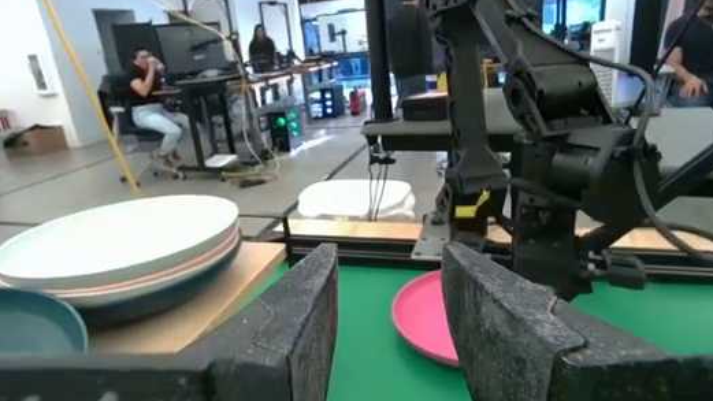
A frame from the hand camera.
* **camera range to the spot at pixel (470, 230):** 688 mm
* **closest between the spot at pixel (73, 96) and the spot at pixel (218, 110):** the spot at pixel (218, 110)
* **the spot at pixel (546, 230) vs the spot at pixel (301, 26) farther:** the spot at pixel (301, 26)
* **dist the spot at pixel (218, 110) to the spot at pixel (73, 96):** 2454 mm
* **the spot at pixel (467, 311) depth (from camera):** 90 mm
